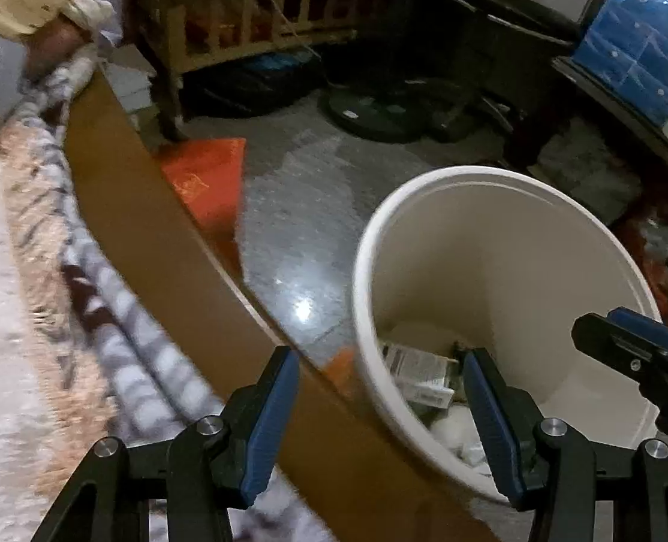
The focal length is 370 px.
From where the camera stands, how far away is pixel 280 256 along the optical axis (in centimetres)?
77.9

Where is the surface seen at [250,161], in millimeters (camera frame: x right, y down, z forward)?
(-221, -283, 920)

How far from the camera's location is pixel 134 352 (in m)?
0.151

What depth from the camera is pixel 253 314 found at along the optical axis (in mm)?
193

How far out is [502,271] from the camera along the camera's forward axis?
14.41 inches

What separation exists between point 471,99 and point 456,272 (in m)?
0.953

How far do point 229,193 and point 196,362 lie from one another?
579mm

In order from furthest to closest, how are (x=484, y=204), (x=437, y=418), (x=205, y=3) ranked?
(x=205, y=3) > (x=437, y=418) > (x=484, y=204)

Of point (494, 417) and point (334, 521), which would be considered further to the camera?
point (334, 521)

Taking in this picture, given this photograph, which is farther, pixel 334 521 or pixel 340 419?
pixel 340 419

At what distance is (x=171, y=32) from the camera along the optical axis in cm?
67.6

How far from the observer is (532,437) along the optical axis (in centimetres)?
6.8

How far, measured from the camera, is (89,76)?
11.87 inches

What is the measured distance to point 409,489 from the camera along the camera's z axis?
0.484ft

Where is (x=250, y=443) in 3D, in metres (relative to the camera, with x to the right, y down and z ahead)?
(-0.020, 0.039, 0.076)

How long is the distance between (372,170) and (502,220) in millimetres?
675

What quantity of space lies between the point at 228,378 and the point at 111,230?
5.08 inches

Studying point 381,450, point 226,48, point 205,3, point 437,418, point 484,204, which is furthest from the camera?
point 226,48

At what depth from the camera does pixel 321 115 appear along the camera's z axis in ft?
3.502

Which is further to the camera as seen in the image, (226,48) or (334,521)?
(226,48)

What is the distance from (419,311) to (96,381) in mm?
358

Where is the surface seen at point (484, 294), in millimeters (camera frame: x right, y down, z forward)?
(174, 28, 403)

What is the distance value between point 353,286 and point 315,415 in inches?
2.98
